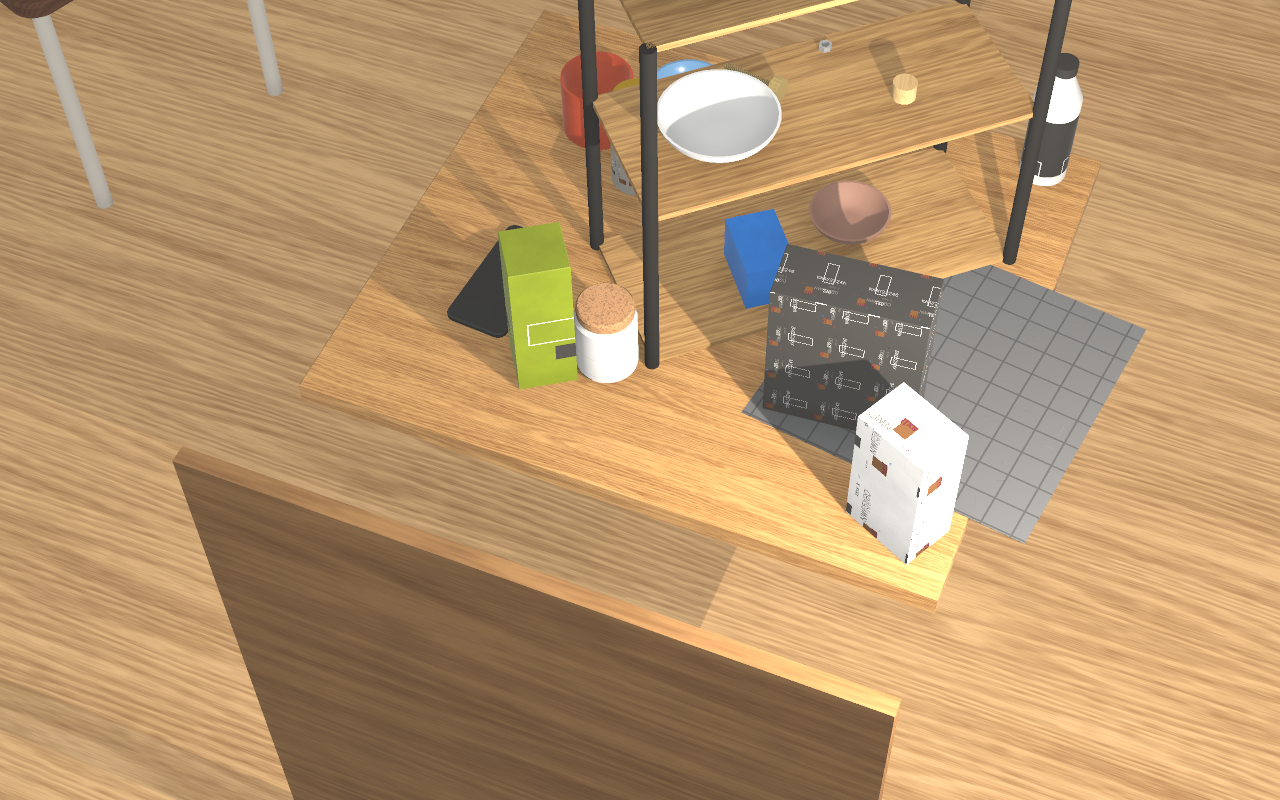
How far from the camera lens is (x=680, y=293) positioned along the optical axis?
2218 mm

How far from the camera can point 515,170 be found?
2.350 metres

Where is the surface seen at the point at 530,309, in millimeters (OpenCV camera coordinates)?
(-116, -96, 2041)

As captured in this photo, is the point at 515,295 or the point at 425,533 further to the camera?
the point at 515,295

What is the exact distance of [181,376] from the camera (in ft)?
10.169

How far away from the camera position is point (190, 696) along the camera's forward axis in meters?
2.750

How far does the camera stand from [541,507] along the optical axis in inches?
115.65

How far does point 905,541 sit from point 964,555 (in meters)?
0.931

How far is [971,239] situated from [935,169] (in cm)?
11.8

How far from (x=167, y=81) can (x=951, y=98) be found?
1.888 metres

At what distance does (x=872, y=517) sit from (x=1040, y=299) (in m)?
0.388

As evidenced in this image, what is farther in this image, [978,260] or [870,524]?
[978,260]

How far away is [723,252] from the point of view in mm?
2255

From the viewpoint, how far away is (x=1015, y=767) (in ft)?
8.747

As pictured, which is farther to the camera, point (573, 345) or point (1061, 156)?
point (1061, 156)

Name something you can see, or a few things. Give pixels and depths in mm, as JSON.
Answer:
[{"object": "bowl", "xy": [850, 212], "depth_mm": 2285}]

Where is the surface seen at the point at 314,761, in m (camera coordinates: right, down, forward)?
(-0.412, 0.457, 2.436)

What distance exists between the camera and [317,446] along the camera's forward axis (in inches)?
118.59
